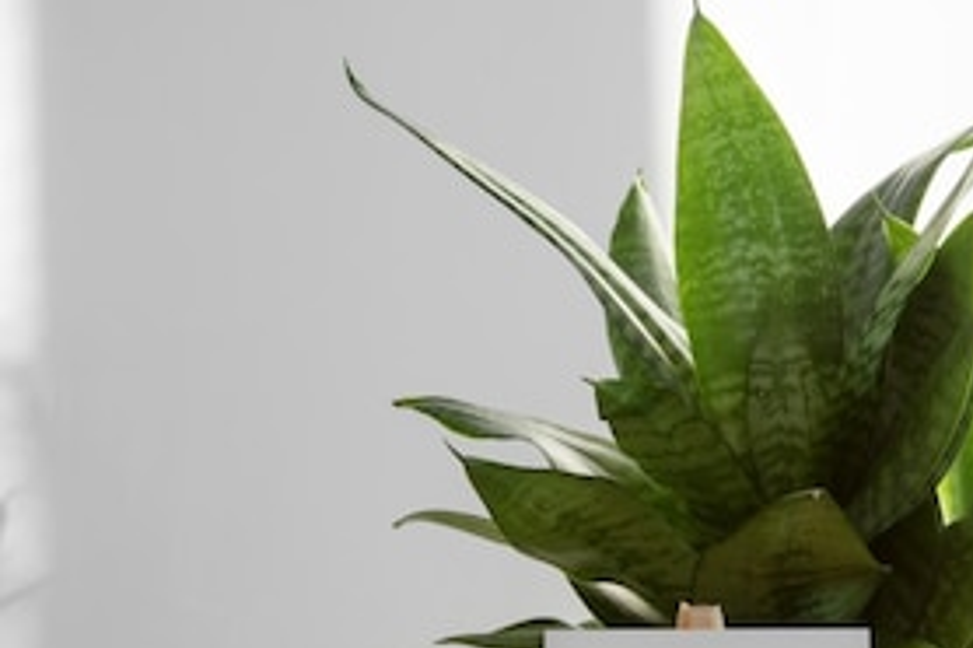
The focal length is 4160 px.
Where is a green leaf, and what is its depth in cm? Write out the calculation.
Location: (743, 232)
Opposite edges: (698, 12), (750, 453)
Span in pixels = sqrt((750 - 698)^2 + (453 - 12)^2) = 444 px
Actual span: about 14.3 cm
Distance = focal length * actual span / span in pixels = 4160 * 14.3 / 444 = 134.0 cm
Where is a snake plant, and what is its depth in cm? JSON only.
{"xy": [803, 415], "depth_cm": 133.6}
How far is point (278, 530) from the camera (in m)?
1.648
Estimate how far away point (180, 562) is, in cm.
163.0
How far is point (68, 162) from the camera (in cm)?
161.4
